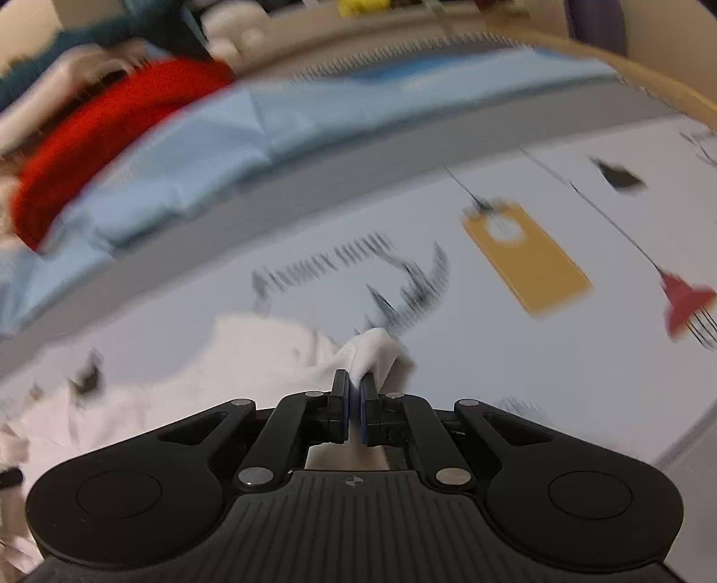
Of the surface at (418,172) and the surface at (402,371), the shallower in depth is the surface at (402,371).
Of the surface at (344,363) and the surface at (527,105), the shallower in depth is the surface at (344,363).
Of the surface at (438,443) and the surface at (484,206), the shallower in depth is the surface at (438,443).
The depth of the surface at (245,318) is 25.5 cm.
